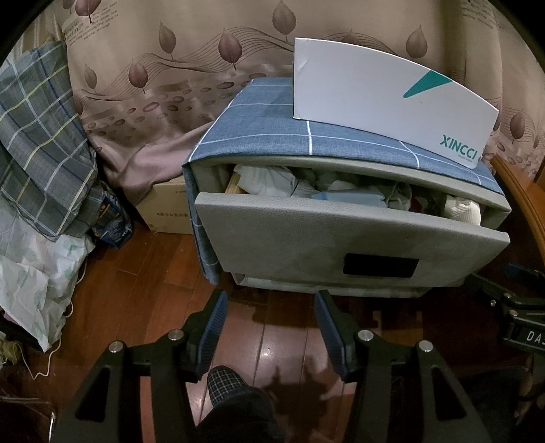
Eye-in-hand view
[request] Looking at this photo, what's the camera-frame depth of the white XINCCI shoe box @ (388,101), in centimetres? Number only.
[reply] 20
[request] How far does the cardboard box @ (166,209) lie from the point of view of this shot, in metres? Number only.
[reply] 0.61
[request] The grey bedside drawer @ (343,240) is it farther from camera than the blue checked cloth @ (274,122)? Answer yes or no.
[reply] No
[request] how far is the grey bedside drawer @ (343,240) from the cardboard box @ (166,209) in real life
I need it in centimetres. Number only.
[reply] 57
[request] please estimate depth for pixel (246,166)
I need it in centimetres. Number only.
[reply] 25
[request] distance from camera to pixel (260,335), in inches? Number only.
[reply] 19
